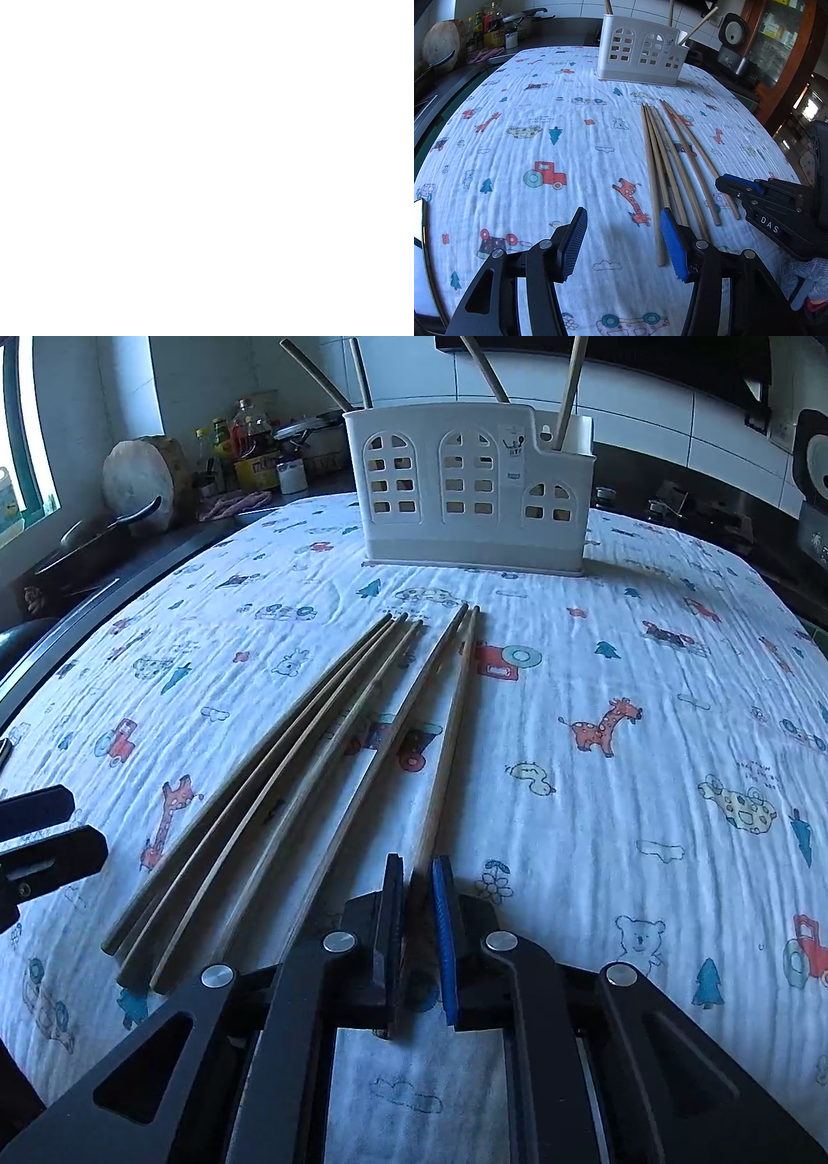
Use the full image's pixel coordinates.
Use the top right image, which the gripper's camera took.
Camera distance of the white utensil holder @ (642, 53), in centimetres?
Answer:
about 28.4 cm
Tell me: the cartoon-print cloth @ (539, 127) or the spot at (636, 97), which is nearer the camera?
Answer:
the cartoon-print cloth @ (539, 127)
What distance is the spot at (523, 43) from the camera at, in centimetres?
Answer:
about 59.6 cm
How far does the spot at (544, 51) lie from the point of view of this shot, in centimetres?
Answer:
about 44.4 cm
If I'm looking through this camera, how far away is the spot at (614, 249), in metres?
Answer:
about 0.128 m
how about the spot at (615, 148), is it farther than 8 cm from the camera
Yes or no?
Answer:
yes
